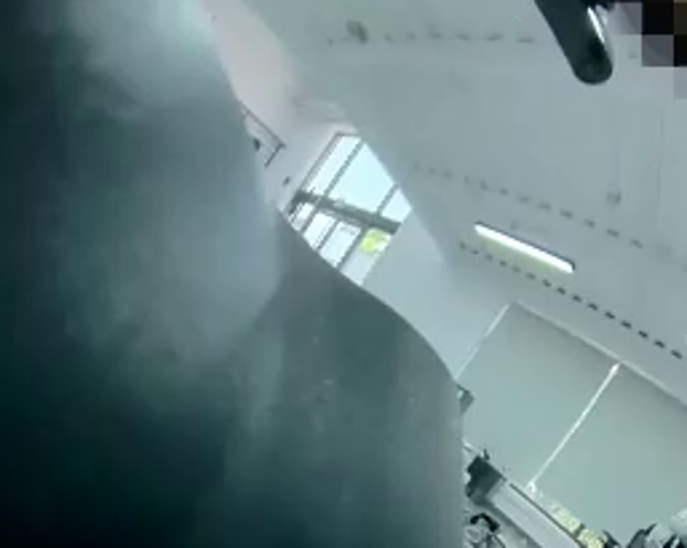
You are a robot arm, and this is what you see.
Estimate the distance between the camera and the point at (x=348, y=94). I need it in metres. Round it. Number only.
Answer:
4.4
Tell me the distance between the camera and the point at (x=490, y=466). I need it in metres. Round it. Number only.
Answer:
4.6
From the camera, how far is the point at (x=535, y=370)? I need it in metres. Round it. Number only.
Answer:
5.2
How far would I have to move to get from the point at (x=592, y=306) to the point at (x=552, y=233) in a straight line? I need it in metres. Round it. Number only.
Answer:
1.5
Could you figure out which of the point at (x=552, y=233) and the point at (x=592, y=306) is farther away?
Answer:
point at (x=592, y=306)
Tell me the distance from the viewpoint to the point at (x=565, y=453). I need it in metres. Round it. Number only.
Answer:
4.5
